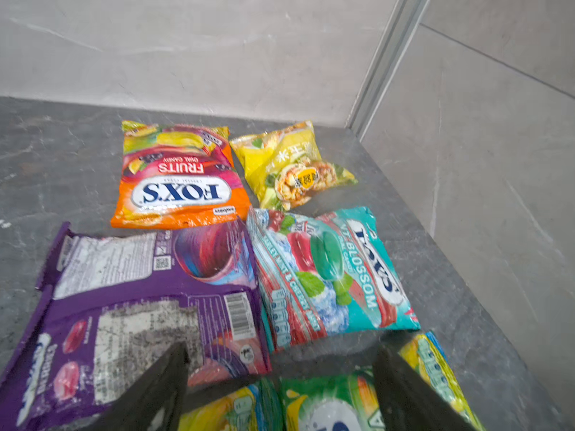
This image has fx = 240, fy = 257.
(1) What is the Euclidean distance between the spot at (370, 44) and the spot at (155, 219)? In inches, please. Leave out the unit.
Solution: 17.2
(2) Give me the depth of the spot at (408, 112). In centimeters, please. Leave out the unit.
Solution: 40.6
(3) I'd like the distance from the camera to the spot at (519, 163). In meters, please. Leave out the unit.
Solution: 0.277
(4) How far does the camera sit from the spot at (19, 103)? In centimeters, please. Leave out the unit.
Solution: 31.0
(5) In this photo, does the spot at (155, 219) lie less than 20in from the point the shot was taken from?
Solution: Yes.
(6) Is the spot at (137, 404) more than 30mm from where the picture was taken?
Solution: Yes.
